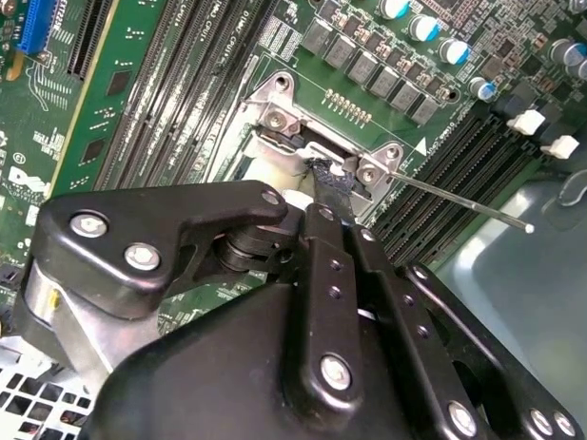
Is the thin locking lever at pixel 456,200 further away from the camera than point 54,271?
Yes
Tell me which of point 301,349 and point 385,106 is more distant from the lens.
point 385,106
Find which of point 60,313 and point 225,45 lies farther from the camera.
point 225,45
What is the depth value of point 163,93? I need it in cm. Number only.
14.7
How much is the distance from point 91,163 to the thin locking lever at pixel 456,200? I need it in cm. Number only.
13.8
